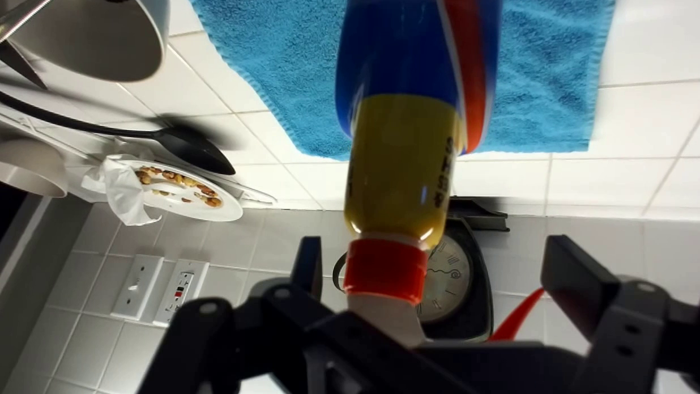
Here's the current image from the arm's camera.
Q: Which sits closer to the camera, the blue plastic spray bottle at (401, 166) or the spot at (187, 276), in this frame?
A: the blue plastic spray bottle at (401, 166)
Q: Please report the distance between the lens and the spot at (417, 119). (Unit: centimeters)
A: roughly 16.1 centimeters
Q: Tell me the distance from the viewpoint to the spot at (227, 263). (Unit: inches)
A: roughly 29.7 inches
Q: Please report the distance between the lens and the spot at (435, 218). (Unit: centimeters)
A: roughly 16.0 centimeters
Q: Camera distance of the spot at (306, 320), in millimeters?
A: roughly 100 millimeters
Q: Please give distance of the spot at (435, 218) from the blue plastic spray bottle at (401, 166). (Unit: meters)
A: roughly 0.024 meters
